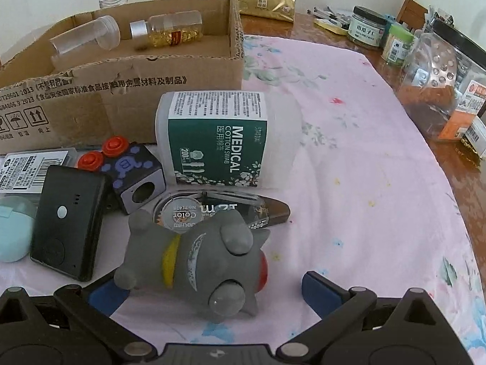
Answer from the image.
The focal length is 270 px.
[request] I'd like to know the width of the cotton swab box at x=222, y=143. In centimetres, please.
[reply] About 8.1 cm.
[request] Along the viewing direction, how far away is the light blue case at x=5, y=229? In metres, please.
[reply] About 0.140 m.
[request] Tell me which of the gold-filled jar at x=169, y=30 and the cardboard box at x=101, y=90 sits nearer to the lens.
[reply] The cardboard box.
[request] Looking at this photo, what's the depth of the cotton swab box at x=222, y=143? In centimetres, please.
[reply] About 14.5 cm.
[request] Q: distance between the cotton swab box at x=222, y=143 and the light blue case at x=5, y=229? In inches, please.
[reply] About 6.2 in.
